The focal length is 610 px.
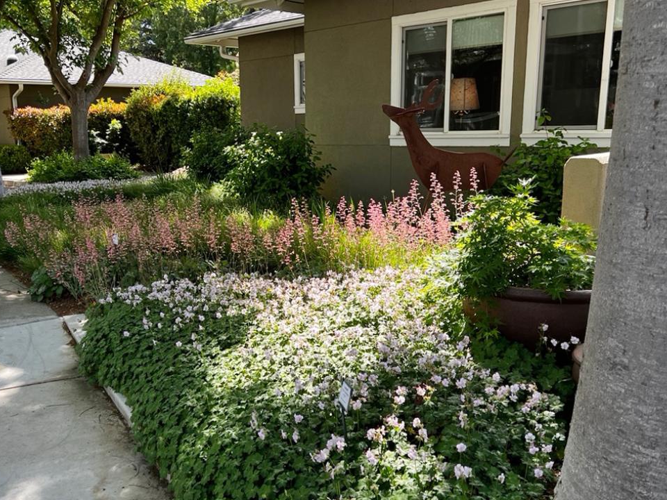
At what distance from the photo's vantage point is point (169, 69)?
27007 millimetres

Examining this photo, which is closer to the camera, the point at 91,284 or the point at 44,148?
the point at 91,284

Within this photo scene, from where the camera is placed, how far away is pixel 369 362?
3341mm

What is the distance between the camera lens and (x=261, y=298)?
4.73 m

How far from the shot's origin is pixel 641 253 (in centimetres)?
167

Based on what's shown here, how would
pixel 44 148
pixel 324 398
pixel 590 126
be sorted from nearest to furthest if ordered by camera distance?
pixel 324 398
pixel 590 126
pixel 44 148

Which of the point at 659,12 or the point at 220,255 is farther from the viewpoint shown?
the point at 220,255

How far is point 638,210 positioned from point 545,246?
1938 mm

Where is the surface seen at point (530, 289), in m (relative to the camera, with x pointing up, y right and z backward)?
(-0.22, 1.10, -3.52)

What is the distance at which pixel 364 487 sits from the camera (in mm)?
2407

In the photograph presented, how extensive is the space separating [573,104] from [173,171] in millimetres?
10973

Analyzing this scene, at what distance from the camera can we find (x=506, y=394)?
9.83 feet

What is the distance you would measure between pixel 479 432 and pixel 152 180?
10.8 meters

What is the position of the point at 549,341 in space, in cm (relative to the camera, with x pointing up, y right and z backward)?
(-52, 123, -358)

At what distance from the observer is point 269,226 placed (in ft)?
21.8

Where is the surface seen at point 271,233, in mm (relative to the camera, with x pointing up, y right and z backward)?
(168, -644, -6275)

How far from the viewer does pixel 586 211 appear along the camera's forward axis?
186 inches

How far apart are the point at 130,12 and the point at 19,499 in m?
14.0

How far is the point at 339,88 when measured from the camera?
357 inches

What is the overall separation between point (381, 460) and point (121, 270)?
4040 mm

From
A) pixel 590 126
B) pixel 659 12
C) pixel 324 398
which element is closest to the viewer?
pixel 659 12

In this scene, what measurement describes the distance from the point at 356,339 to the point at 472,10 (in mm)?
5487
